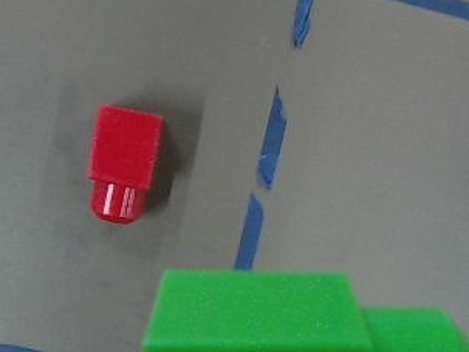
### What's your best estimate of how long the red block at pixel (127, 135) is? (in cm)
About 5.6 cm.

